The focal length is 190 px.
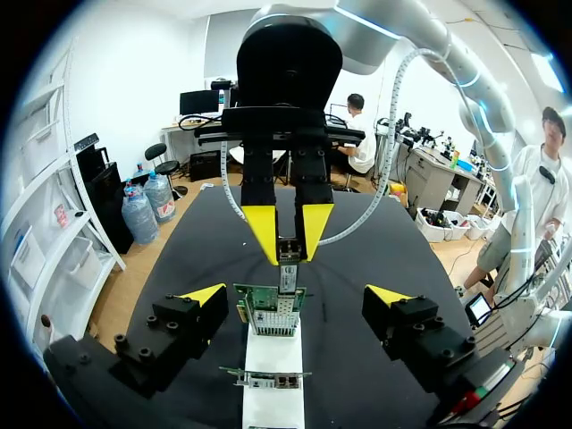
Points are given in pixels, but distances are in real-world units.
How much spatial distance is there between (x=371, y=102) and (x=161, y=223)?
10.493ft

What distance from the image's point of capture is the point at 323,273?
352mm

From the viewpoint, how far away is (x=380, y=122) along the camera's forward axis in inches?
78.59

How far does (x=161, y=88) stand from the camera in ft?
5.079

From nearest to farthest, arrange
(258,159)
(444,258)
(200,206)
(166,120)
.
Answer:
(258,159) → (200,206) → (444,258) → (166,120)

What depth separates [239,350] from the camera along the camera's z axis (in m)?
0.218

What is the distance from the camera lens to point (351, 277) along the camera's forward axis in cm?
34.7

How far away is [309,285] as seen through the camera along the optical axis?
0.328 m

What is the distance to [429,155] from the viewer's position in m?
1.586

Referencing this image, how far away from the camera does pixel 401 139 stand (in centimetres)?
181.1

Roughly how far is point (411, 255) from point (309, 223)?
1.297 feet

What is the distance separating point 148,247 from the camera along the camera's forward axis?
1.224 metres

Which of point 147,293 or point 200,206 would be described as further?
point 200,206

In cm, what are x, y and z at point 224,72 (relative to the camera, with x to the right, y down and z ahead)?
(-109.1, -227.2, 212.7)

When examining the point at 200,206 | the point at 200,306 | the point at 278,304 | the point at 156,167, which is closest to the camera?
the point at 200,306

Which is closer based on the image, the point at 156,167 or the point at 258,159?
the point at 258,159

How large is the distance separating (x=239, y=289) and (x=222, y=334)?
15.1cm

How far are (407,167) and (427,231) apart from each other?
76.5 centimetres

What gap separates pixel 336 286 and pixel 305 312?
81 mm

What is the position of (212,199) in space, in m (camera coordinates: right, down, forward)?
(-0.244, -0.056, 0.519)

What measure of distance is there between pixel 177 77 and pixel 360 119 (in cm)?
266.1

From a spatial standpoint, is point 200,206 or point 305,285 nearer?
point 305,285

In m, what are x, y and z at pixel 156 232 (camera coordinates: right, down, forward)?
(-1.210, 0.125, 1.325)
